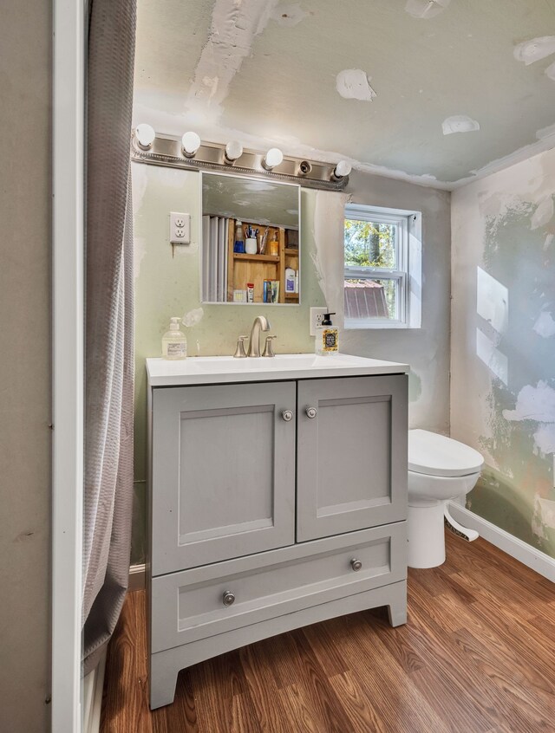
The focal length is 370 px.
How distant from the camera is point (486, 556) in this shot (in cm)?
176

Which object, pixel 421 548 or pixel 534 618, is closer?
pixel 534 618

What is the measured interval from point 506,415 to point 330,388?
1169mm

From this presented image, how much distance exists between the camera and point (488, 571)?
1.65m

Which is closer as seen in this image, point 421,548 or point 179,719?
point 179,719

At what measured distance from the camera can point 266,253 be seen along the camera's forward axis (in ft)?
5.40

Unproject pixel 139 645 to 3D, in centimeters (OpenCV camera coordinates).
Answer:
(-47, 94, 126)

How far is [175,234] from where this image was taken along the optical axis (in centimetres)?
151

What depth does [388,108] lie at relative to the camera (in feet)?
4.54

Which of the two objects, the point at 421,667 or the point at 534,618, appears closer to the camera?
the point at 421,667

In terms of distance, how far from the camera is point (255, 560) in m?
1.09

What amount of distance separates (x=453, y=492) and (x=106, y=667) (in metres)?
1.36

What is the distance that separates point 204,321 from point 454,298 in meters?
1.42

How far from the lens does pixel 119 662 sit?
1.19 m

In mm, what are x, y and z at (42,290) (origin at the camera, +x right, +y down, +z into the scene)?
(-296, -96, 470)

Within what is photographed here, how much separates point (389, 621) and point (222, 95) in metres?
1.96

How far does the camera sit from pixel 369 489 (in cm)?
125

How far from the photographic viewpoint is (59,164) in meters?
0.47

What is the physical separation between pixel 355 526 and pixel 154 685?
713mm

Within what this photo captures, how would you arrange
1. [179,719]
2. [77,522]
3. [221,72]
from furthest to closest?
[221,72]
[179,719]
[77,522]

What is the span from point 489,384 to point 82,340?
1931 mm

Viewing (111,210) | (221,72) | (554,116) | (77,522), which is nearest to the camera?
(77,522)

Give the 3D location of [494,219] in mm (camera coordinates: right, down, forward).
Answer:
(1078, -729, 1849)
